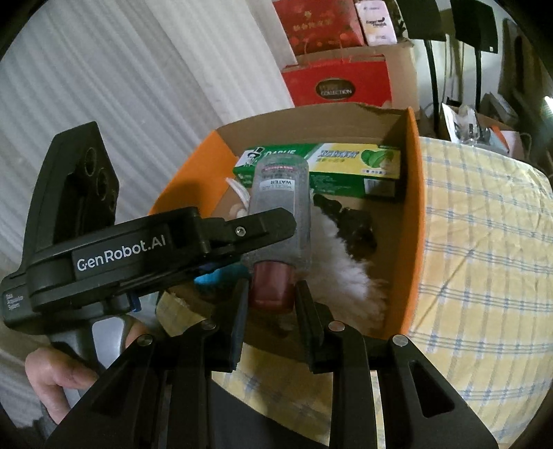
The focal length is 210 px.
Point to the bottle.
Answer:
(280,203)

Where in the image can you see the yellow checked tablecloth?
(484, 248)

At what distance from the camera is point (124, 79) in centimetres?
24.4

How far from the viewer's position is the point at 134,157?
35.0 centimetres

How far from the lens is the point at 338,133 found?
24.4cm

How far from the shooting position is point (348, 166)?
0.713 feet

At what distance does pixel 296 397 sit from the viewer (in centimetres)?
14.4

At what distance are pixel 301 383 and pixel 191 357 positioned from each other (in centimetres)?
14.2

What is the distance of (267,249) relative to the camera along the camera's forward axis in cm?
11.4

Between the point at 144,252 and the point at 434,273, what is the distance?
22.0 centimetres

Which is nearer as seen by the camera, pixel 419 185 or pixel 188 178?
pixel 419 185

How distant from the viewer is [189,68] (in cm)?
26.6

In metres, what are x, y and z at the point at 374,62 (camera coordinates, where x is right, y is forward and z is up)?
(0.249, 0.352, 0.406)

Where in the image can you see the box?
[413,221]

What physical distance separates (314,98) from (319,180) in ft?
1.407

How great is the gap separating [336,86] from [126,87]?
50.2cm

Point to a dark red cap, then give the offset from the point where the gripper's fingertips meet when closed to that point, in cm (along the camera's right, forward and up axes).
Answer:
(271,285), offset (-0.1, -2.2, 0.8)

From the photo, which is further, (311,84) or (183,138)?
(311,84)

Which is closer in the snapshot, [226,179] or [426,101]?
[226,179]

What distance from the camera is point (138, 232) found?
0.061 m

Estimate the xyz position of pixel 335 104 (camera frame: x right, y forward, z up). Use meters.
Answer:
(0.077, 0.218, 0.151)
